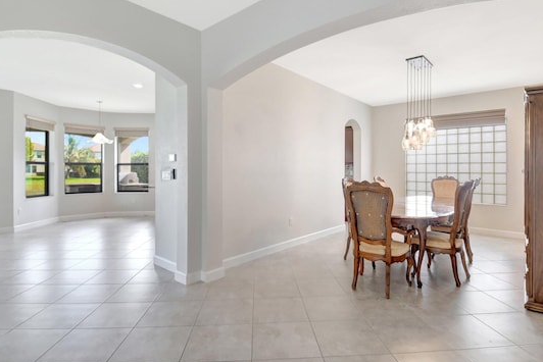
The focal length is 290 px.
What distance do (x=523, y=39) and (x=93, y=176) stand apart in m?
8.81

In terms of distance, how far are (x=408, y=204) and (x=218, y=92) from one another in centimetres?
274

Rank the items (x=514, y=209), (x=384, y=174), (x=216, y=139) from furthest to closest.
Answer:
(x=384, y=174), (x=514, y=209), (x=216, y=139)

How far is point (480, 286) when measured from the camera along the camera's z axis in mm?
2937

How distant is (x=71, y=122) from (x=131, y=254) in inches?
185

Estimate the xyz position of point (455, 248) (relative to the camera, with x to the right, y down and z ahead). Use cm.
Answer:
(192, 70, 296)

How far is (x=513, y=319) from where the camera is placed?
7.44ft

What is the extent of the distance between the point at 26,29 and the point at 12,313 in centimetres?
225

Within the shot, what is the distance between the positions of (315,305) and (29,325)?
2246 millimetres

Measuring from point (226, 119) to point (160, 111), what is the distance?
0.88m

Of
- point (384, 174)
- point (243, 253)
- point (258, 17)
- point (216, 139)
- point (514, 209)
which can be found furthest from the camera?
point (384, 174)

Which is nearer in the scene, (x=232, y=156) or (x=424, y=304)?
(x=424, y=304)

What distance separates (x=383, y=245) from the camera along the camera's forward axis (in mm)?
2777

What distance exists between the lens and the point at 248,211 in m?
3.83

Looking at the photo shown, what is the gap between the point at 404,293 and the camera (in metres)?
2.81

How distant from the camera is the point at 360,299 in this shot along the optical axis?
2691mm

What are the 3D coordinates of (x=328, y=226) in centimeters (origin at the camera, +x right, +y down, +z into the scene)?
(104, 83, 527)

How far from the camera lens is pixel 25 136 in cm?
608

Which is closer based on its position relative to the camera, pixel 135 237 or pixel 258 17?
pixel 258 17

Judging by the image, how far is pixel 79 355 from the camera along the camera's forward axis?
1961mm

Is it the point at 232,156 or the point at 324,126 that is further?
the point at 324,126

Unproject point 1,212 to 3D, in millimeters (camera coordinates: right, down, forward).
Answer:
(-5031, 574, 5661)

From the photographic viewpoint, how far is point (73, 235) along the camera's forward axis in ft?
18.4
